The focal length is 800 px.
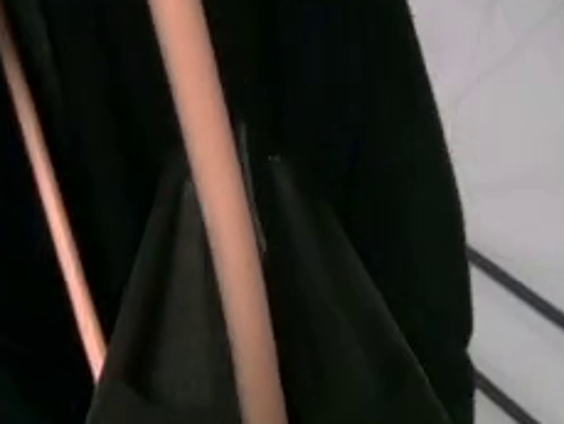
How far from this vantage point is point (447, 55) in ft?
4.921

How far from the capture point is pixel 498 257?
127.7cm

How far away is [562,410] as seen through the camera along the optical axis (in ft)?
3.761

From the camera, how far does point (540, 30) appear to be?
1.521m

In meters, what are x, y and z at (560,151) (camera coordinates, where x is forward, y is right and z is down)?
(1.374, 0.447, -0.101)

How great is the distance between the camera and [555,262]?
4.158 ft

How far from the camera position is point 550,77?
145.8 centimetres

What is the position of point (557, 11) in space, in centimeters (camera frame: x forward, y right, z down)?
(154.5, 50.4, -37.4)

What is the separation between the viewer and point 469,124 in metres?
1.414

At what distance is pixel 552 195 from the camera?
1.330 metres

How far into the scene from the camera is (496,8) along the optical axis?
5.099ft
